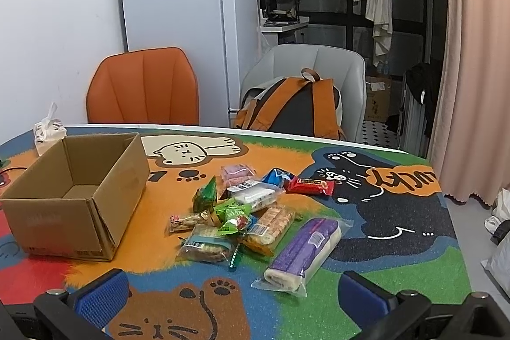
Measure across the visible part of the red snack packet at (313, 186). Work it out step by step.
True size ≈ 7.3 cm
Endpoints: (288, 184), (333, 188)
Size in the image = √((333 − 288)² + (188 − 184)²) = 45 px
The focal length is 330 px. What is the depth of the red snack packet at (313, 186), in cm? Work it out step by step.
Distance = focal length × true size / size in the image = 330 × 7.3 / 45 = 53.5 cm
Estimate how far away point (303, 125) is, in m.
0.952
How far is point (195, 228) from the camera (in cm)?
43.9
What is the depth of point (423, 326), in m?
0.075
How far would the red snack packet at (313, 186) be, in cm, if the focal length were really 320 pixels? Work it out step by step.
Distance = focal length × true size / size in the image = 320 × 7.3 / 45 = 51.9 cm
